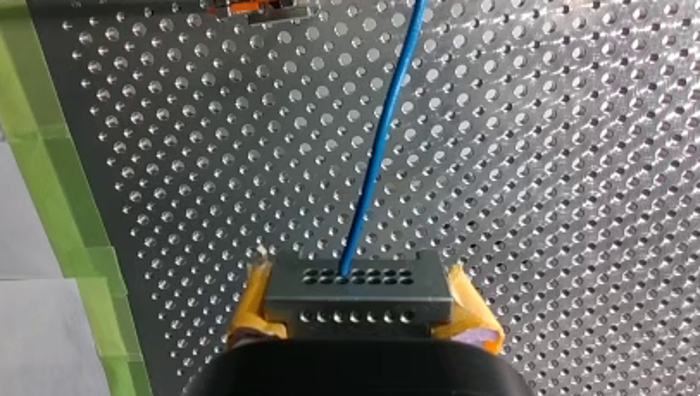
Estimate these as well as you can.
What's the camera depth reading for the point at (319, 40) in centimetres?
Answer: 36.5
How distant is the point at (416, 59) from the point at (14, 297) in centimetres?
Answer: 39.4
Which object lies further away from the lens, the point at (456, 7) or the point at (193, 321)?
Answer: point at (193, 321)
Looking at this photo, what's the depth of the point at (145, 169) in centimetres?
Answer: 40.3
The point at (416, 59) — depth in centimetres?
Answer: 36.7
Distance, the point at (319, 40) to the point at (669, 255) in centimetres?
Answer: 32.0
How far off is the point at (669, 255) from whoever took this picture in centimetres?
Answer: 41.3
